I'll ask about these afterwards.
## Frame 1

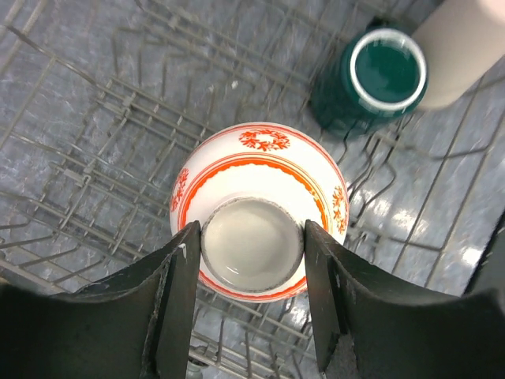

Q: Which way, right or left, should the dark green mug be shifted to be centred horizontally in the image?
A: Left.
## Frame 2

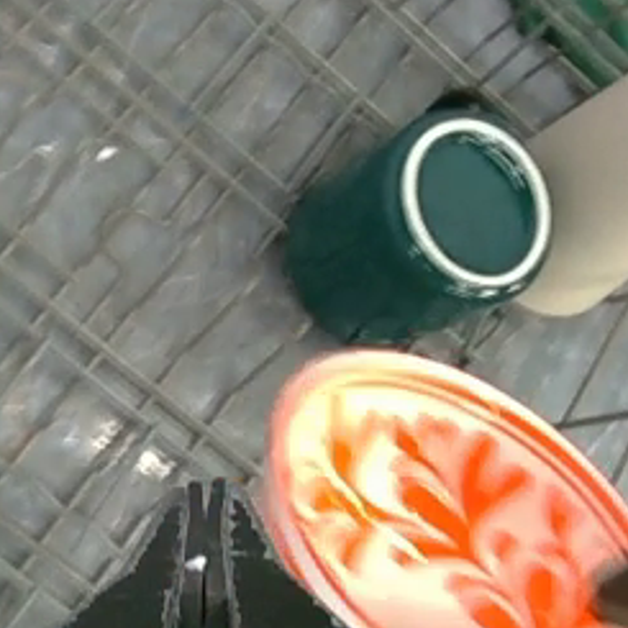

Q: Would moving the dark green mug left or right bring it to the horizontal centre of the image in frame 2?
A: Left.
